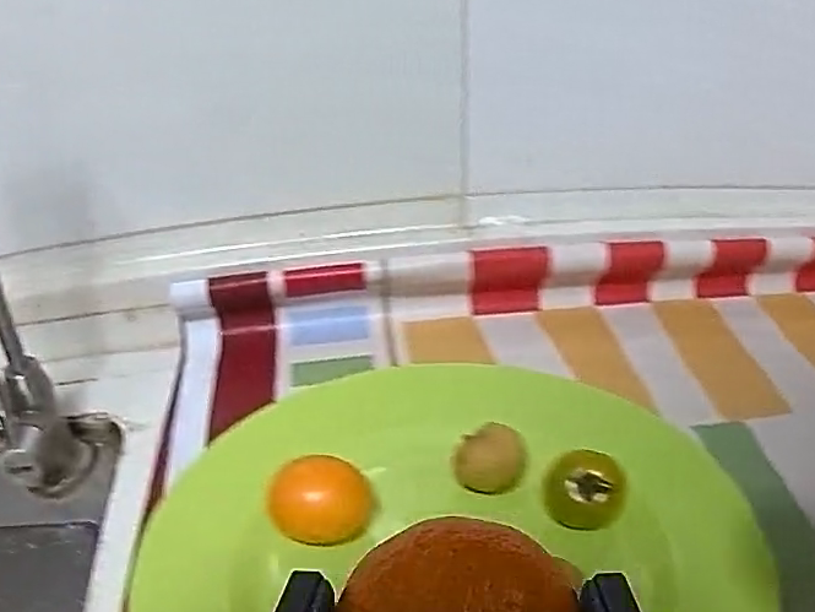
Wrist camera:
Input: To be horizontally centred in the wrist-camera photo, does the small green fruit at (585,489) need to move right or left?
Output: Left.
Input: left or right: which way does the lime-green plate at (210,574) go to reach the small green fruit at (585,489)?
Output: Right.
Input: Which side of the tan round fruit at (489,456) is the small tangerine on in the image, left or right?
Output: Left.
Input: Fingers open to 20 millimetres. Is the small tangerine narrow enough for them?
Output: No.
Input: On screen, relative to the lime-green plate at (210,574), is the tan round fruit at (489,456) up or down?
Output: Up.
